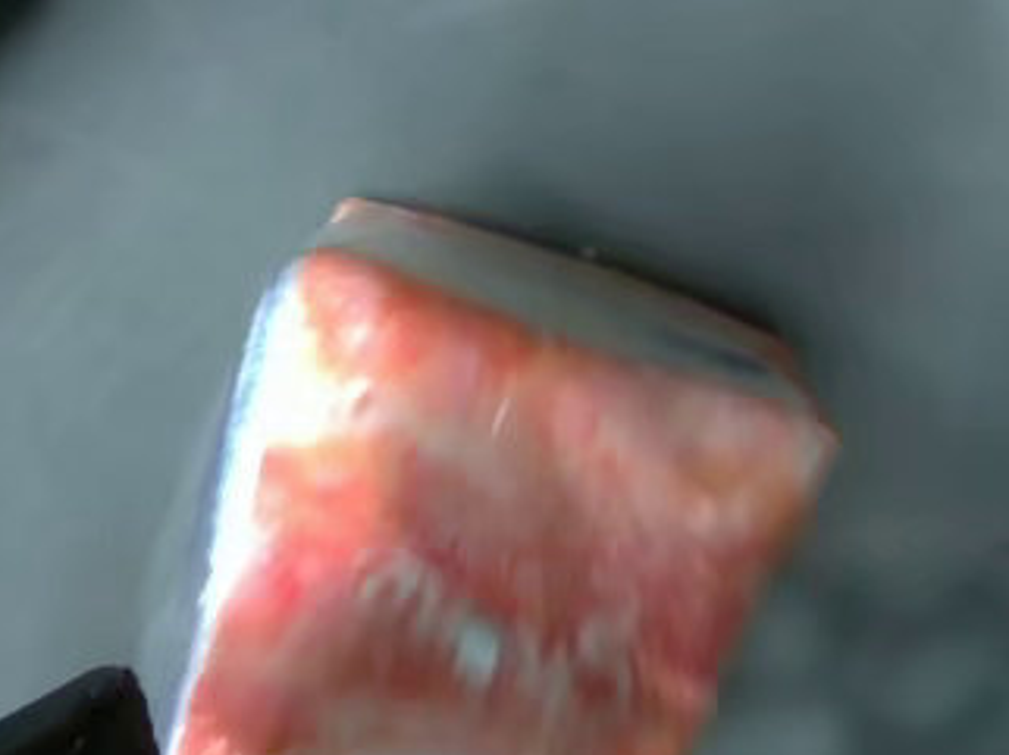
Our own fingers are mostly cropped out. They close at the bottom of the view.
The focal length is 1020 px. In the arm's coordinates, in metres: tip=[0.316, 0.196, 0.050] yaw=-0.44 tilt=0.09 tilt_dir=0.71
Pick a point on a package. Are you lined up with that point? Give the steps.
Package: at (531, 443)
Where the gripper would land: (607, 689)
Gap right in the image: about -0.007 m
Gap up in the image: about 0.025 m
Image right, in the arm's axes = (cos(yaw), sin(yaw)) = (cos(-0.44), sin(-0.44)) = (0.905, -0.426)
Image up, in the arm's axes = (-sin(yaw), cos(yaw)) = (0.426, 0.905)
Move = gap right * image right + gap up * image up = -0.007 * (0.905, -0.426) + 0.025 * (0.426, 0.905) = (0.004, 0.026) m
New position = tip + move = (0.316, 0.196) + (0.004, 0.026) = (0.320, 0.222) m
Distance to move = sqrt(0.004^2 + 0.026^2) = 0.026 m
Lined up (within 0.02 m)? 0.026 >= 0.02, so no
